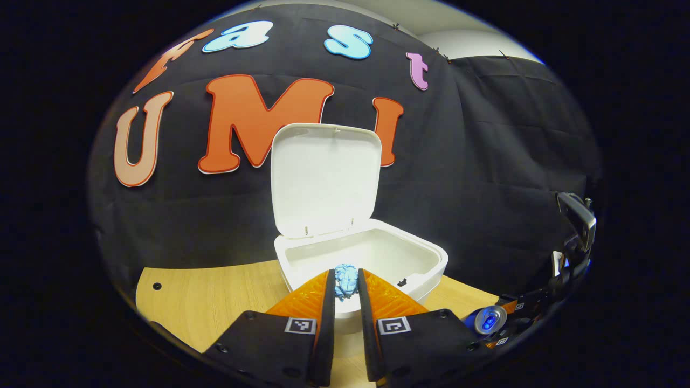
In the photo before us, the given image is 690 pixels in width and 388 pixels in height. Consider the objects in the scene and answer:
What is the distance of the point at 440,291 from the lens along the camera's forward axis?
40.9 centimetres

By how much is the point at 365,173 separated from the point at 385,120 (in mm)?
359

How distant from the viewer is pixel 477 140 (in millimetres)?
562

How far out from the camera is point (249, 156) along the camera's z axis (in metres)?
0.40

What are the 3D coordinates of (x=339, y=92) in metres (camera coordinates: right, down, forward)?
(-0.015, -0.366, 0.436)

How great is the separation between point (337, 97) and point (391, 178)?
1.275 ft

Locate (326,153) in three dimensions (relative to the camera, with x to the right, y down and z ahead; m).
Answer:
(-0.029, -0.082, 0.269)

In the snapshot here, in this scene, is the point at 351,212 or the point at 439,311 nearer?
the point at 439,311

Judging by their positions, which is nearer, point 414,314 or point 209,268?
point 414,314

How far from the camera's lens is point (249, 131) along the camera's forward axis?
0.37 meters

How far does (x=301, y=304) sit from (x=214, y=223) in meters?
0.48

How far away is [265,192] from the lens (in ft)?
1.54

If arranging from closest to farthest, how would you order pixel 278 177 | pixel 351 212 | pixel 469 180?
pixel 278 177
pixel 351 212
pixel 469 180

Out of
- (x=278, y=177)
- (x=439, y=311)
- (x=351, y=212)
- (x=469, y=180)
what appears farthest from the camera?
(x=469, y=180)

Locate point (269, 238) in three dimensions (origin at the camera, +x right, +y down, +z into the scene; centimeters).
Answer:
(-25.3, 15.5, 52.9)

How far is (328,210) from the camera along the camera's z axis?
305 mm

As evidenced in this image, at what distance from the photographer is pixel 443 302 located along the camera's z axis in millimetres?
358

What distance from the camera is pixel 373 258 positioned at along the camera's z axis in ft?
1.21

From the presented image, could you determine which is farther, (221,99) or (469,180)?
(469,180)

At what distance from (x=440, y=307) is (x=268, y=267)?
23.46 inches

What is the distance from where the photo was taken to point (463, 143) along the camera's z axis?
0.62 meters

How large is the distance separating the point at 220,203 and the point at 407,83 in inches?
32.77

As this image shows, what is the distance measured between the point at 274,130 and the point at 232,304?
584mm
